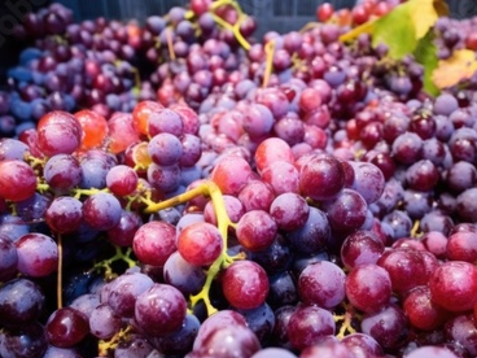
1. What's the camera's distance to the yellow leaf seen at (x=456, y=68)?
381 mm.
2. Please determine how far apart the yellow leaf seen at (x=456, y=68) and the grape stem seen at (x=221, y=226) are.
205 mm.
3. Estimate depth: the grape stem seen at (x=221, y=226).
232 mm.
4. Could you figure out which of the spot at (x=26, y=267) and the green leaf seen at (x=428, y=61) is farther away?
The green leaf seen at (x=428, y=61).
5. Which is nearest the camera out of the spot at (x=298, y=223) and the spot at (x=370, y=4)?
The spot at (x=298, y=223).
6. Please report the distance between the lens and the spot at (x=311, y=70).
365 mm.
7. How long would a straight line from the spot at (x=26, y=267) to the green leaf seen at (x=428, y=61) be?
237 mm.
